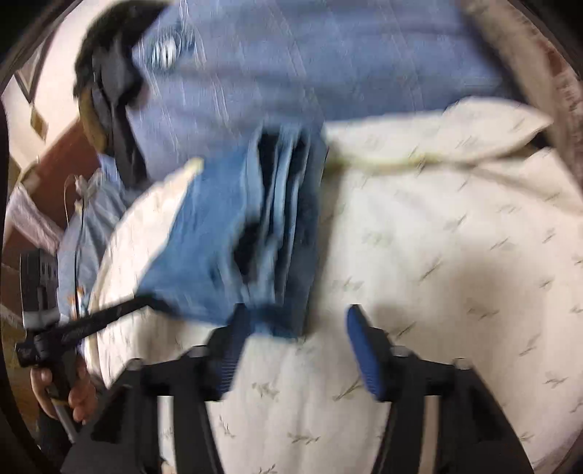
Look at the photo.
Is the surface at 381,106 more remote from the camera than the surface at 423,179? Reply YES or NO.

YES

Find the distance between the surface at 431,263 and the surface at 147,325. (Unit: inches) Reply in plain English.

Best guess: 13 inches.

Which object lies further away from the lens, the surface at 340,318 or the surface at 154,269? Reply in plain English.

The surface at 154,269 is further away.

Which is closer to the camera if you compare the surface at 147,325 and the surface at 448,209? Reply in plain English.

The surface at 448,209, by the look of it.

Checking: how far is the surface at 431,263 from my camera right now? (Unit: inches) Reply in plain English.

It's 6 inches away.

